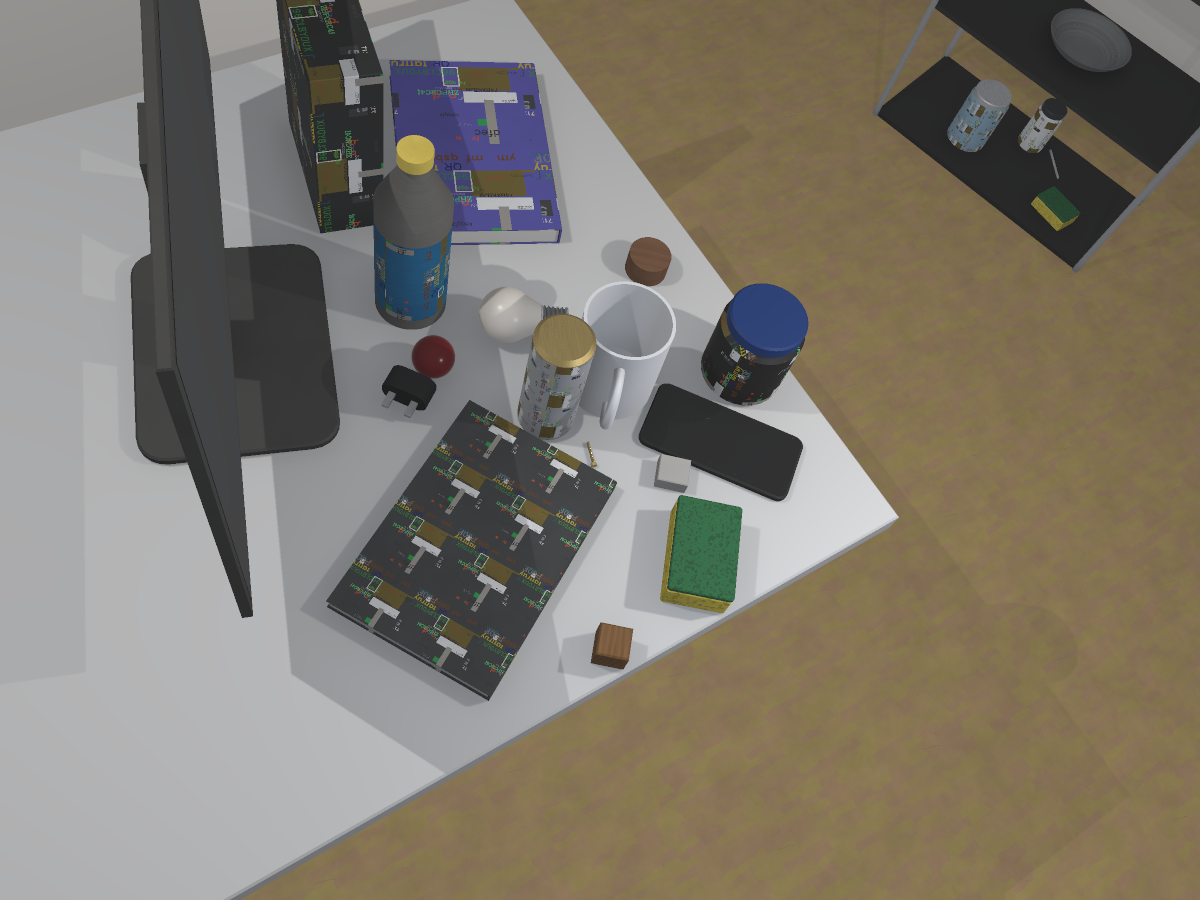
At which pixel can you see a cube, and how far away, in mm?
(612, 646), 902 mm

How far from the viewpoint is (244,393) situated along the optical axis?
971 millimetres

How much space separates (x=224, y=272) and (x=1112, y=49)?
2.040 meters

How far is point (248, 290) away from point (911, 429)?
1466 millimetres

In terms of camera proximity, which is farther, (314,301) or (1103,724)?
(1103,724)

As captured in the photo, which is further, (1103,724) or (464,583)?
(1103,724)

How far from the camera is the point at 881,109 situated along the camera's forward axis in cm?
253.3

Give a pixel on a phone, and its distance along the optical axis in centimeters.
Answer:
[721, 441], 103.4 centimeters

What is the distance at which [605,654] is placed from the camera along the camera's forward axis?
89.8 centimetres

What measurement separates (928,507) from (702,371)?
1.144 meters

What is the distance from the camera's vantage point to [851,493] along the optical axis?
3.416 feet

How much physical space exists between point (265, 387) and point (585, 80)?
166.3 cm

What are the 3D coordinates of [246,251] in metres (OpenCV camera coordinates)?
(-0.334, -0.188, 1.040)

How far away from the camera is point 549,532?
0.953 m

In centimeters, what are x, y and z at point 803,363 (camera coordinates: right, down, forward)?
(40.2, -17.1, 217.5)

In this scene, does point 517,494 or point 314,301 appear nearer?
point 517,494

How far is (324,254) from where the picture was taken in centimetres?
106.5

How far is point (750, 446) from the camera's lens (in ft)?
3.400

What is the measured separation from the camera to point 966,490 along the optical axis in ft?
6.895
